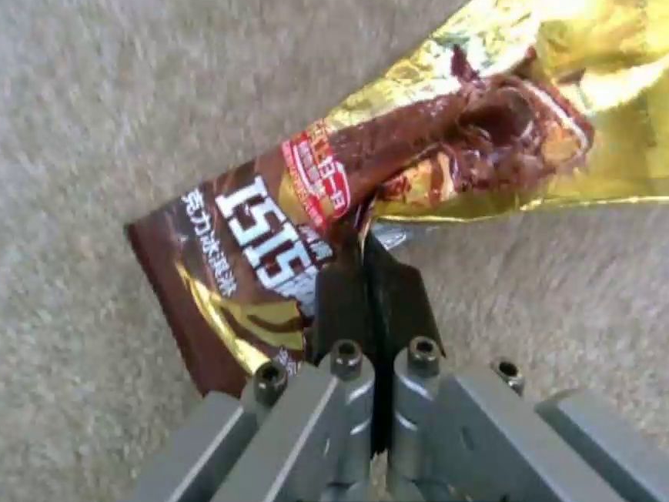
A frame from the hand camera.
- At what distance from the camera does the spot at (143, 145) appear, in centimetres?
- 11.8 cm
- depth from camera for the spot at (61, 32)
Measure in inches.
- 4.7 in
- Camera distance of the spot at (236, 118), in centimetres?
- 12.6 cm
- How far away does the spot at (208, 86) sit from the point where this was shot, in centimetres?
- 12.6 cm
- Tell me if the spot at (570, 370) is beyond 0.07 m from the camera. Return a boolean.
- True
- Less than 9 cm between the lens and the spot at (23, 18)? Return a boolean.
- False
